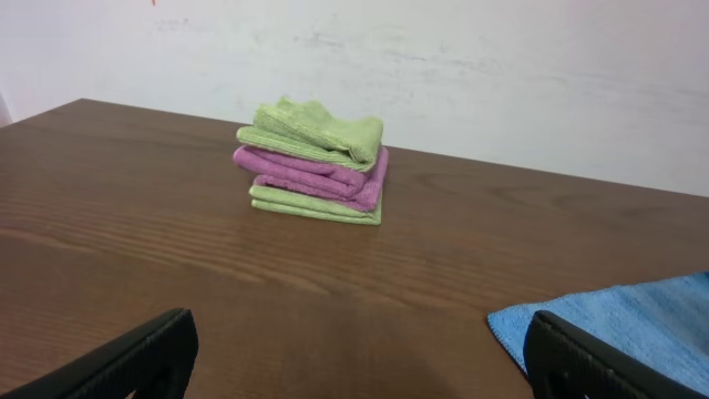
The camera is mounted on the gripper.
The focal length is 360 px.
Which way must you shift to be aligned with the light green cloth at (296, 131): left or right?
left
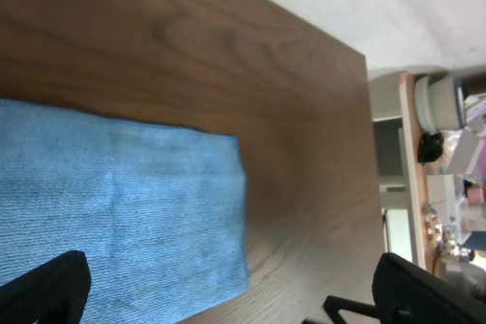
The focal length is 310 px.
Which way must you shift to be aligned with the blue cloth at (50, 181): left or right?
left
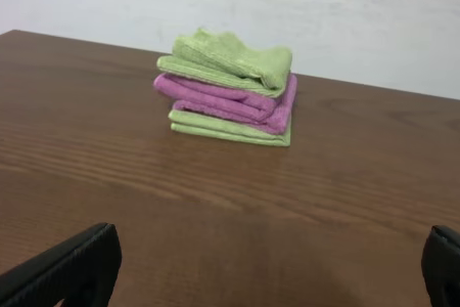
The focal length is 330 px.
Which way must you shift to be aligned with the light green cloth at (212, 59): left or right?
left
